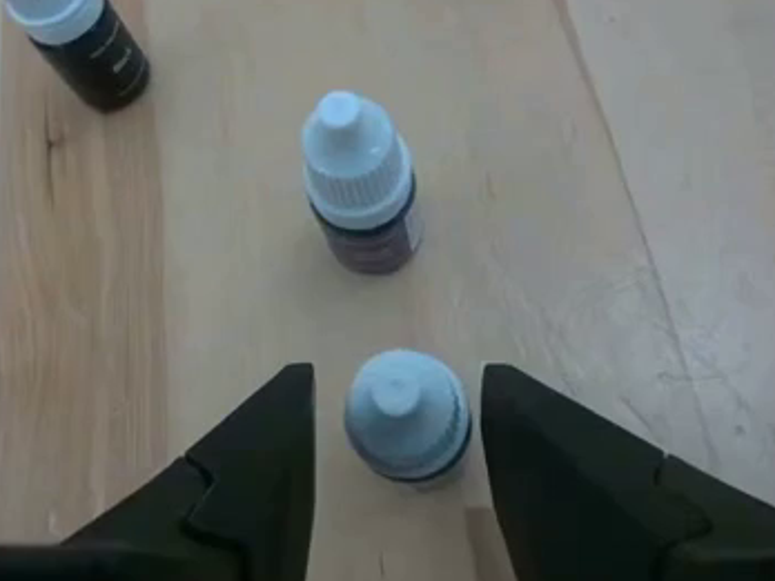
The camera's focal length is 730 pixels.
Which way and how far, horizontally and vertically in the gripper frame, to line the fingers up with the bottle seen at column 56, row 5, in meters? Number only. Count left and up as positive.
+0.063, +0.054

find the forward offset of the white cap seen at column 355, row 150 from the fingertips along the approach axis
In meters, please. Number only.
0.009

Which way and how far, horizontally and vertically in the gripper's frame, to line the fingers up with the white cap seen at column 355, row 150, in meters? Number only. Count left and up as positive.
+0.007, +0.035

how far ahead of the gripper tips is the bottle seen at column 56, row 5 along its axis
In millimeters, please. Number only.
52

